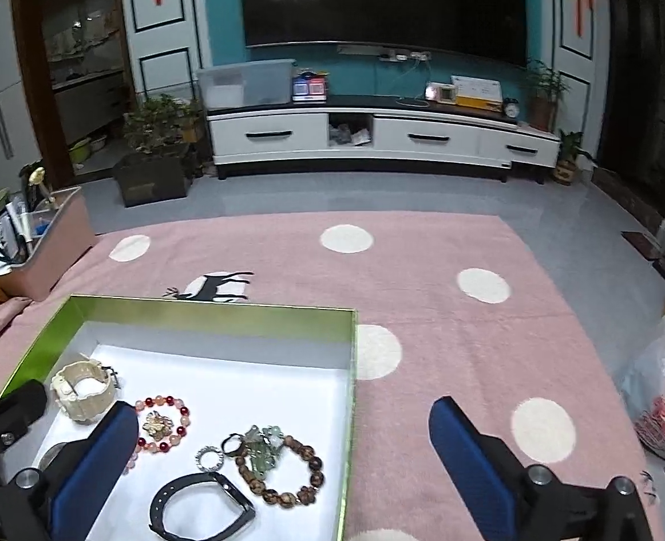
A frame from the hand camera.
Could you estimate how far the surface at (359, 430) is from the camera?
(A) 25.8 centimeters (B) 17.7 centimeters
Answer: (A)
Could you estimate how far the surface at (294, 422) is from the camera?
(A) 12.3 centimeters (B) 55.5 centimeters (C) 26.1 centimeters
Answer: (C)
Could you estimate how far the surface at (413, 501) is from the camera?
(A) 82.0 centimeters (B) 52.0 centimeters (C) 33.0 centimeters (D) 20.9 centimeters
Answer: (D)
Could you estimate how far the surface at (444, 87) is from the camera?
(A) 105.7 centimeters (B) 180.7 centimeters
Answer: (B)
